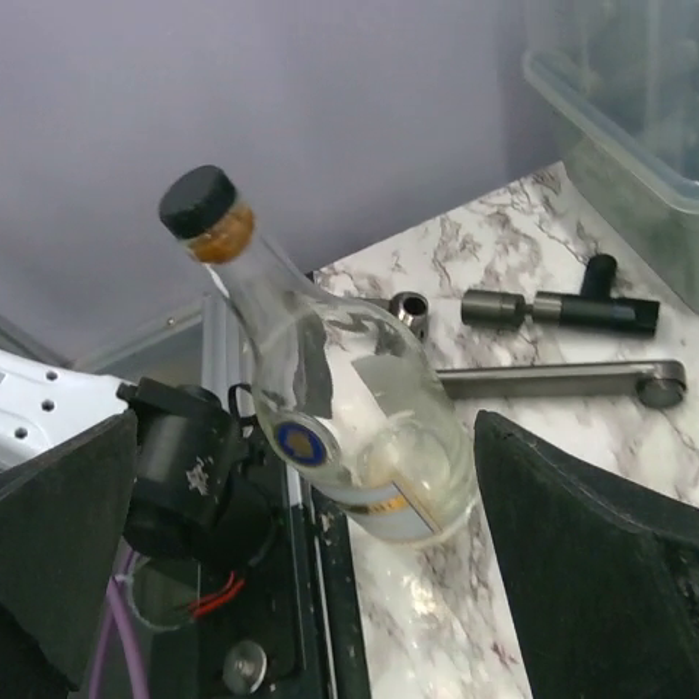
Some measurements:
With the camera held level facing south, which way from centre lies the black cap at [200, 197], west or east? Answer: east
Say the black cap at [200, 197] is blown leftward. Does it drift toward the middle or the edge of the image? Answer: the edge
